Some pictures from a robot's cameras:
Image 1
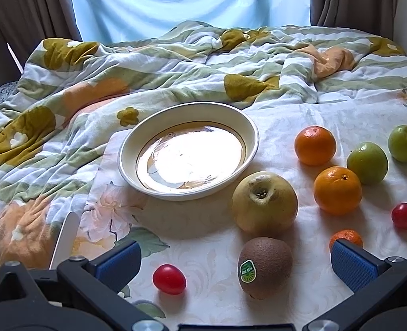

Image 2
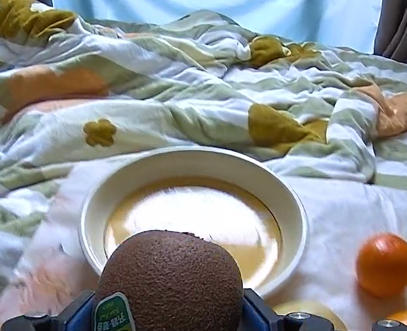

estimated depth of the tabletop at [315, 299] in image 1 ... 24.7 cm
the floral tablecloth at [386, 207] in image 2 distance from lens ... 40.3 cm
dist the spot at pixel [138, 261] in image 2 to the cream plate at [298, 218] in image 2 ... 24.5 cm
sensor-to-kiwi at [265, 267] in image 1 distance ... 24.5 cm
